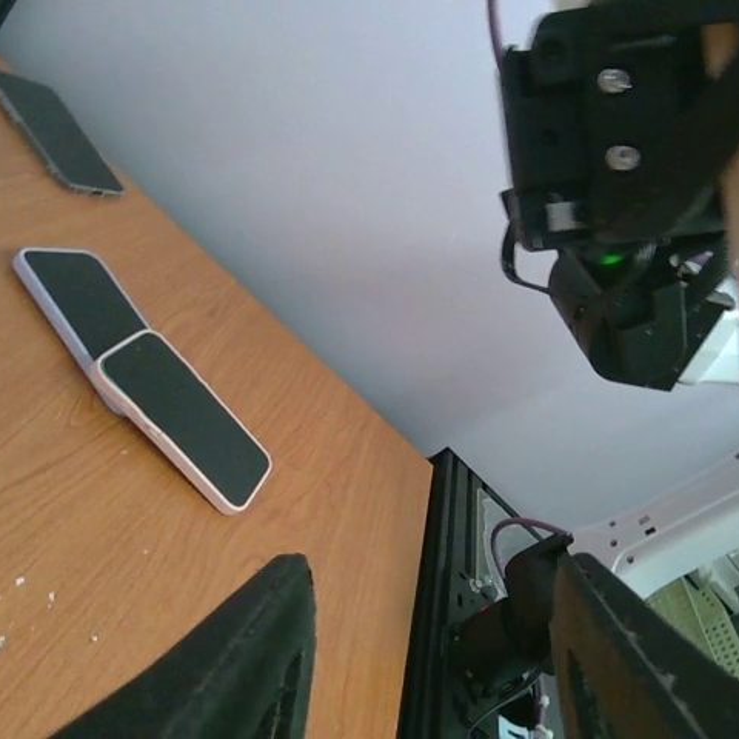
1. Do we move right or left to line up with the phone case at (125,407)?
left
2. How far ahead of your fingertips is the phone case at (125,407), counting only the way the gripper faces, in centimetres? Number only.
29.3
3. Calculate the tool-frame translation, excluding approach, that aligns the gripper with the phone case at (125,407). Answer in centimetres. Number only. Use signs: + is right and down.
(-21.1, 12.5)
